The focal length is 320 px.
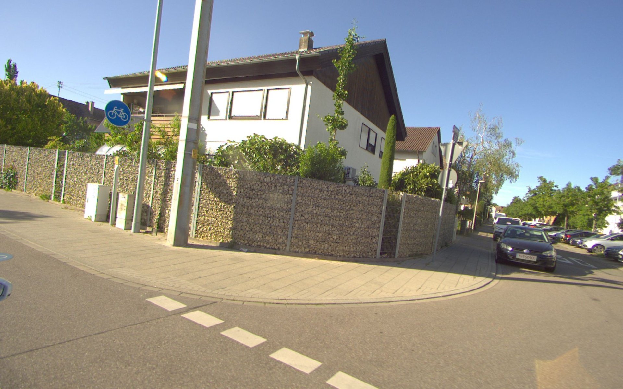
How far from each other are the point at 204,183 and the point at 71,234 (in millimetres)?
3243

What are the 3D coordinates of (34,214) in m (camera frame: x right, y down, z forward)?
(-8.00, 0.32, 9.21)

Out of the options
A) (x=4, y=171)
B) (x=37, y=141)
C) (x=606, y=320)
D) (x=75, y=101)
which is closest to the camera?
(x=606, y=320)

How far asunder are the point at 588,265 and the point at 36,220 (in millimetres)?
22491

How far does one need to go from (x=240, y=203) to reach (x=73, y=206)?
7.11 meters

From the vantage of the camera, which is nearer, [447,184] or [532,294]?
[532,294]

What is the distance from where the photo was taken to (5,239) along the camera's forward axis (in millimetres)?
6516

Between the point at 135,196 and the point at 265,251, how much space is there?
14.3ft

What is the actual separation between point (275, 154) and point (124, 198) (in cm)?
477

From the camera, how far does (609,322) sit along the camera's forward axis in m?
5.77

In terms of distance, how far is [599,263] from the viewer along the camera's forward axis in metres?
17.6

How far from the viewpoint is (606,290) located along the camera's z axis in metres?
8.77

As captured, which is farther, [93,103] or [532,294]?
[93,103]

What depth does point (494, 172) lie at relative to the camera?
104 feet

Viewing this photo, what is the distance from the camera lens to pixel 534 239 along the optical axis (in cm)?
1187

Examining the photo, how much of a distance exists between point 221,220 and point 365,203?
3666mm

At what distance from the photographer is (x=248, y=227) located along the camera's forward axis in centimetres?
783

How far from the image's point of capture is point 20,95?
922 inches

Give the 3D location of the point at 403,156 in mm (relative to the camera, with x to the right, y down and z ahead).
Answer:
(8773, -4360, 31040)

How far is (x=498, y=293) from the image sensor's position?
7.07 m

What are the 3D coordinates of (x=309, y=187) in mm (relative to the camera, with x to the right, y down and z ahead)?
(-82, -358, 7800)

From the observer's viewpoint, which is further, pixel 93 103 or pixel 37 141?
pixel 93 103

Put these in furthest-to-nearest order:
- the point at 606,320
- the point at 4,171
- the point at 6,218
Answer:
the point at 4,171 → the point at 6,218 → the point at 606,320
